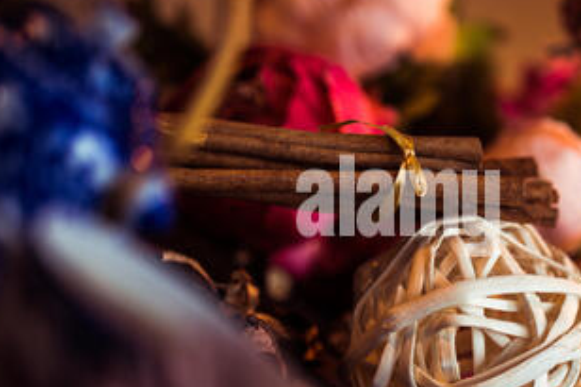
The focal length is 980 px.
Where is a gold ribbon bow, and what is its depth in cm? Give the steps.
Position in the image: (406, 163)
Edges: (355, 119), (427, 191)
Apparent size = sqrt((427 - 355)^2 + (191 - 119)^2) = 102 px
True size: about 2.1 cm
Distance from the camera = focal length * true size / apparent size = 980 * 2.1 / 102 = 20.2 cm
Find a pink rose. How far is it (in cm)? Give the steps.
Position in the image: (297, 110)
Edges: (274, 259), (300, 53)
Apparent size = sqrt((300 - 274)^2 + (259 - 53)^2) = 208 px
True size: about 4.7 cm
Distance from the camera = focal length * true size / apparent size = 980 * 4.7 / 208 = 22.1 cm
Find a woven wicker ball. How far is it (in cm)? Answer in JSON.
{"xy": [474, 342], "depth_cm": 18.6}
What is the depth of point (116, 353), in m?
0.148
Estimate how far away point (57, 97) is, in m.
0.170
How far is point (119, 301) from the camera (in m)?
0.150
